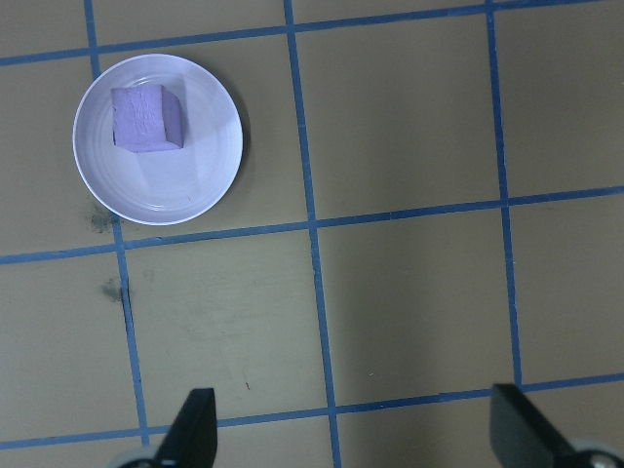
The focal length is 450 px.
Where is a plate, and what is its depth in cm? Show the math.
Position in the image: (159, 187)
Opposite edges: (157, 54), (157, 224)
Span in the image = 224 - 54 = 170 px
Physical span ≈ 19.8 cm
Distance = focal length × physical span / span in the image = 450 × 19.8 / 170 = 52.4 cm
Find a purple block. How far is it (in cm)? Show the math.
Position in the image: (146, 111)
Opposite edges: (114, 119), (181, 117)
Span in the image = √((181 - 114)² + (119 - 117)²) = 67 px
Physical span ≈ 7.5 cm
Distance = focal length × physical span / span in the image = 450 × 7.5 / 67 = 50.4 cm
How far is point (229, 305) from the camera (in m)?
0.562
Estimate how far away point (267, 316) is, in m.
0.563
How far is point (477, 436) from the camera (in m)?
0.573
